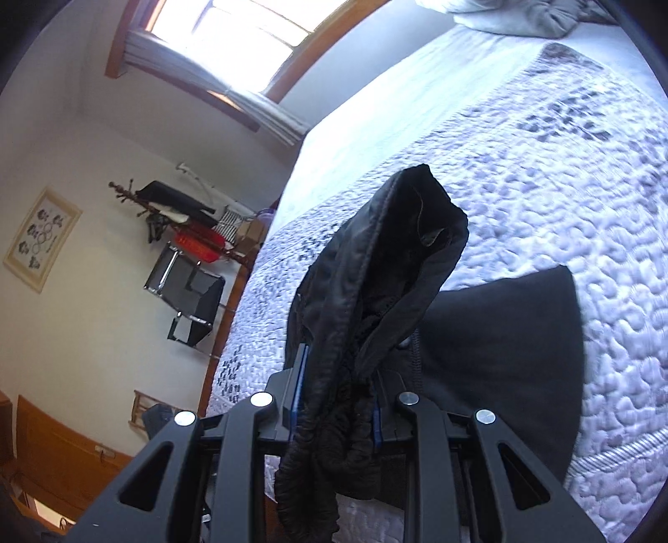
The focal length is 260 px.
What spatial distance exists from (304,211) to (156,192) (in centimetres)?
169.1

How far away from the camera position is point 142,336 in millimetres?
1786

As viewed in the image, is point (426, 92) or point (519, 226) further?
point (426, 92)

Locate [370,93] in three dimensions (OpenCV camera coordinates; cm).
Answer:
(18.2, -95.0, 101.1)

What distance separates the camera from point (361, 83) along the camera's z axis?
4.892 feet

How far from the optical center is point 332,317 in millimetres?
96

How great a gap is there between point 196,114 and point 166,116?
0.363m

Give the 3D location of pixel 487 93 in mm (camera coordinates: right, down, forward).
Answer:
(352, -438, 385)

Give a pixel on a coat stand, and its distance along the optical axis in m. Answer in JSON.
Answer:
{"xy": [142, 202], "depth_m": 1.734}

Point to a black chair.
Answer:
[184, 293]

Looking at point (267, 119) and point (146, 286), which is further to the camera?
point (267, 119)

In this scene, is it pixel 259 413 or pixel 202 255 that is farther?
pixel 202 255

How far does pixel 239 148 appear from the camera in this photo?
2.165 m

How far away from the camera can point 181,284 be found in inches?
72.03

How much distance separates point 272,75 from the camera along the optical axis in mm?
1570

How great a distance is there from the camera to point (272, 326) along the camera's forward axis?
62.1 cm

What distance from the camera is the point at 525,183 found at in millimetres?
253

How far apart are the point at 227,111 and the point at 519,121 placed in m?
2.387

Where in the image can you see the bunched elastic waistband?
(341, 445)

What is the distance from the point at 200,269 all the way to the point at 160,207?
69.9cm
